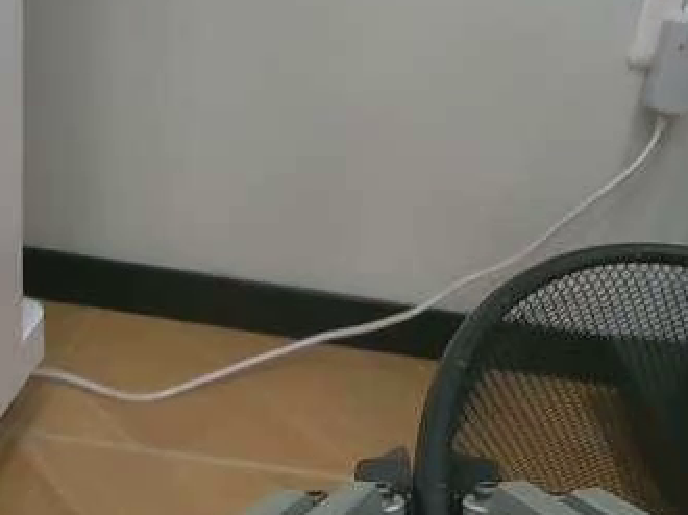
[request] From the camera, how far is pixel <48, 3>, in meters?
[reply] About 0.800 meters.
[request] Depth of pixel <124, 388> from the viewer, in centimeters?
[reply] About 77.9 centimeters.
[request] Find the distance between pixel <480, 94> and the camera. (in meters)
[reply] About 0.813 meters.
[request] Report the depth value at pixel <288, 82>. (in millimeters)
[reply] About 817 millimeters.
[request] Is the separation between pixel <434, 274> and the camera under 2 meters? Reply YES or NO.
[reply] YES.
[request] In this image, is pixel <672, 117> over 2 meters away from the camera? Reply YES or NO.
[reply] NO.
